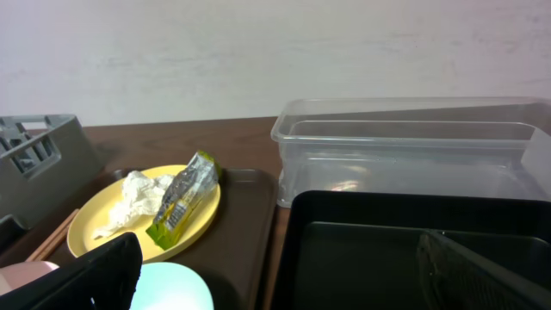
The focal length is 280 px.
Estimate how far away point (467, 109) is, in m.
0.359
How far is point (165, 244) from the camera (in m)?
0.301
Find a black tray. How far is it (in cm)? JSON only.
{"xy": [369, 250], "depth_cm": 29.1}
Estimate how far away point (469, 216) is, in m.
0.290
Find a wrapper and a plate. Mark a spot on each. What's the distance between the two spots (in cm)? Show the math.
Wrapper: pixel (183, 200), depth: about 32.7 cm
Plate: pixel (94, 232), depth: about 33.7 cm
Difference in the image plane: about 12.1 cm
Depth difference = 33.7 - 32.7 = 1.0 cm
Total distance = sqrt(difference in the image plane^2 + depth difference^2) = sqrt(12.1^2 + 1.0^2) = 12.1 cm
